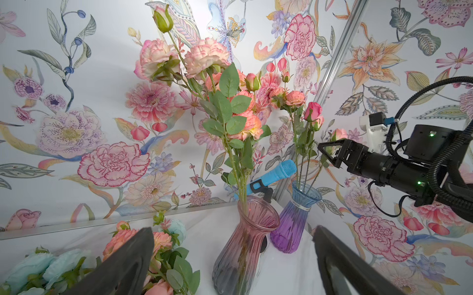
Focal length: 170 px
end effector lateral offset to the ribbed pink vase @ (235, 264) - 0.3 cm right
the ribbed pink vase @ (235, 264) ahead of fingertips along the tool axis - 15.3 cm
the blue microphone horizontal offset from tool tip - 14.9 cm right
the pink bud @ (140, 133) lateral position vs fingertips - 25.7 cm left
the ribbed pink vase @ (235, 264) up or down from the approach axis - down
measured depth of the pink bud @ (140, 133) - 45.5 cm
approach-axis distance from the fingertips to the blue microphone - 34.1 cm
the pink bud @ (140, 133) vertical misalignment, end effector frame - 9.4 cm down
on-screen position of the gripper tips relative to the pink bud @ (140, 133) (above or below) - below
